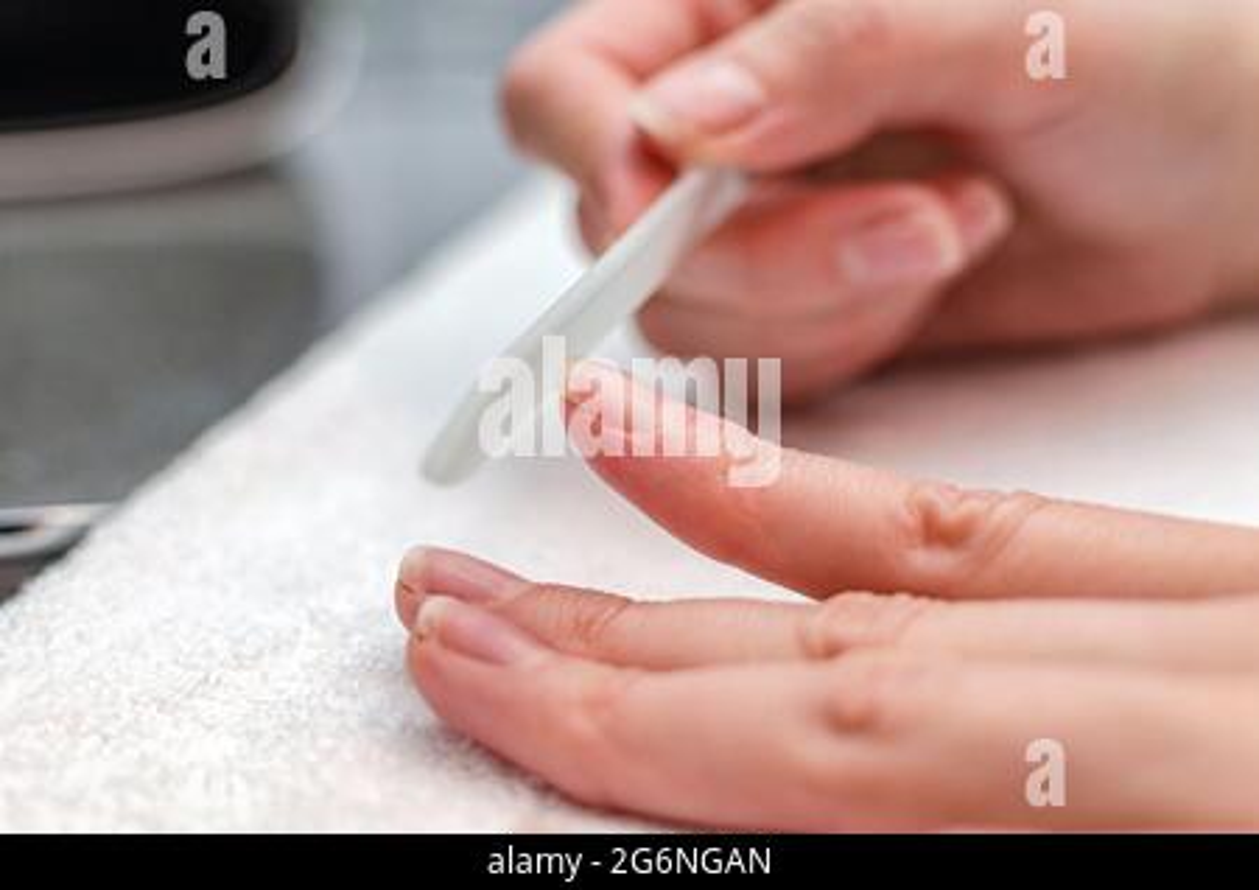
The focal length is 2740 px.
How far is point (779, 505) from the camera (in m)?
0.30
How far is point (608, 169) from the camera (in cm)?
39.2
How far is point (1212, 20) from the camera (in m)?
0.40
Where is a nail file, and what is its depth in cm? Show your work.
Location: (597, 303)
Opposite edges: (423, 474), (737, 172)
Span in pixels = √((737 − 423)² + (474 − 172)²) = 436 px
Actual span ≈ 5.5 cm
Depth = focal length × actual span / span in pixels = 2740 × 5.5 / 436 = 34.6 cm
